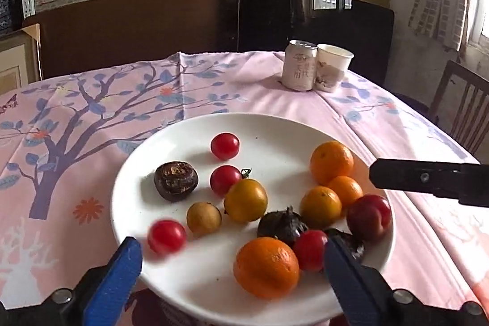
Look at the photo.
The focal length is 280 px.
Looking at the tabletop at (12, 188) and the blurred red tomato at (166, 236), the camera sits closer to the blurred red tomato.
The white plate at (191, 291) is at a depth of 17.8 centimetres.
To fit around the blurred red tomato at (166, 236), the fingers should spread 3.0 centimetres.
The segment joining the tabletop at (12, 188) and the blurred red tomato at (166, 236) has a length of 22.6 centimetres.
